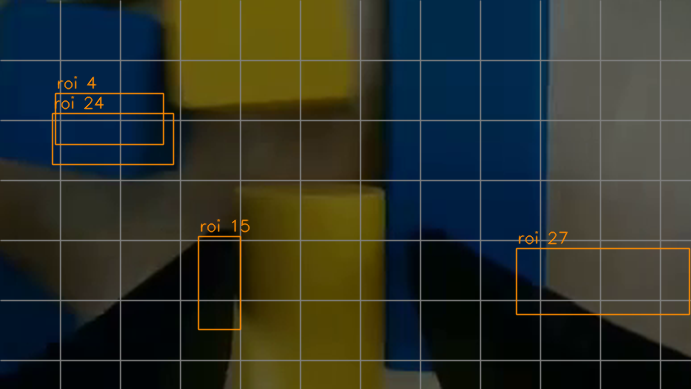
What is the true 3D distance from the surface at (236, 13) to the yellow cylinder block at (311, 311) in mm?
50 millimeters

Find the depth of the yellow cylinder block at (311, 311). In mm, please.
97 millimeters

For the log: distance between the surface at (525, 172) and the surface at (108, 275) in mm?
88 millimeters

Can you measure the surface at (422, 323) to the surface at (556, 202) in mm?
38 millimeters

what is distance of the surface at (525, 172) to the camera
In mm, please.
107 millimeters

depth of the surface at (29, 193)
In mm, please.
122 millimeters

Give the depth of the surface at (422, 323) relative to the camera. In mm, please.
105 millimeters

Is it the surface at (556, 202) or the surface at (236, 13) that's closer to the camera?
the surface at (236, 13)

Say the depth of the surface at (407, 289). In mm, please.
110 millimeters

